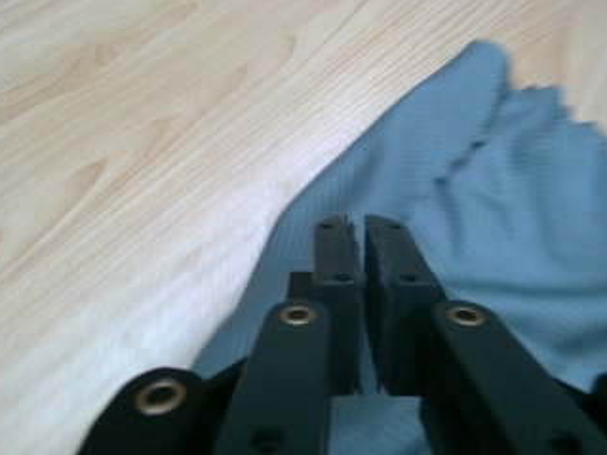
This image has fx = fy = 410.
the spot at pixel 427,231 depth value (millimetres):
170
the spot at pixel 19,345 depth value (millimetres):
154
the spot at pixel 111,246 depth value (millimetres):
171
the spot at pixel 233,143 depth value (millimetres):
192
the spot at pixel 341,82 depth value (millimetres):
207
the spot at pixel 90,132 depth value (millimetres):
196
the spot at pixel 410,425 distance to camera (millimetres):
127
true distance the spot at pixel 111,246 to the spot at pixel 19,345 (millimetres):
47
